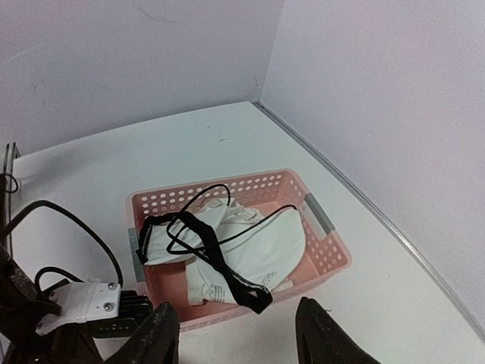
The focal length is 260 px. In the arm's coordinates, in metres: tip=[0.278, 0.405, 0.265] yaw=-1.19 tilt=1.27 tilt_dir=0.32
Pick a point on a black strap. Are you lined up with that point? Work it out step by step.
Black strap: at (250, 295)
Where the gripper would land, going straight down: below the picture
Gap right in the picture ≈ 0.047 m
Gap up in the picture ≈ 0.080 m
Picture right, in the arm's axes = (cos(yaw), sin(yaw)) = (cos(-1.19), sin(-1.19)) = (0.372, -0.928)
Picture up, in the arm's axes = (-sin(yaw), cos(yaw)) = (0.928, 0.372)
Move = gap right · picture right + gap up · picture up = 0.047 · (0.372, -0.928) + 0.080 · (0.928, 0.372) = (0.092, -0.014) m
Target = tip + move = (0.278, 0.405) + (0.092, -0.014) = (0.370, 0.391) m
Distance to move = √(0.092² + (-0.014)²) = 0.093 m
Lined up (within 0.02 m)? 0.093 ≥ 0.02, so no
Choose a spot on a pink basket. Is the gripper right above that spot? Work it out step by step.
Pink basket: at (265, 191)
Where the gripper would land, going straight down: below the picture
Gap right in the picture ≈ 0.095 m
Gap up in the picture ≈ 0.302 m
Picture right, in the arm's axes = (cos(yaw), sin(yaw)) = (cos(-1.19), sin(-1.19)) = (0.372, -0.928)
Picture up, in the arm's axes = (-sin(yaw), cos(yaw)) = (0.928, 0.372)
Move = gap right · picture right + gap up · picture up = 0.095 · (0.372, -0.928) + 0.302 · (0.928, 0.372) = (0.316, 0.024) m
Target = tip + move = (0.278, 0.405) + (0.316, 0.024) = (0.594, 0.429) m
Distance to move = √(0.316² + 0.024²) = 0.317 m
Lined up (within 0.02 m)? 0.317 ≥ 0.02, so no
